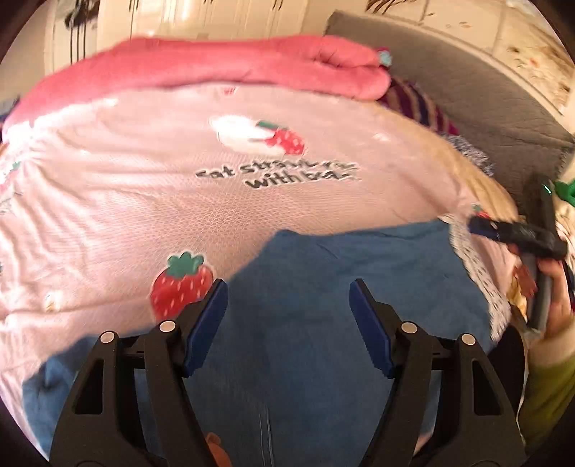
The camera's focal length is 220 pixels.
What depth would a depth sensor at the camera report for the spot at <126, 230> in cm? 18.0
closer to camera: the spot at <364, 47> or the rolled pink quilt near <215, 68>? rolled pink quilt near <215, 68>
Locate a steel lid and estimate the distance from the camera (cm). steel lid not visible
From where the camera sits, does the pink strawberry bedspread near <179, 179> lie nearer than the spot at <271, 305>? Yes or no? no
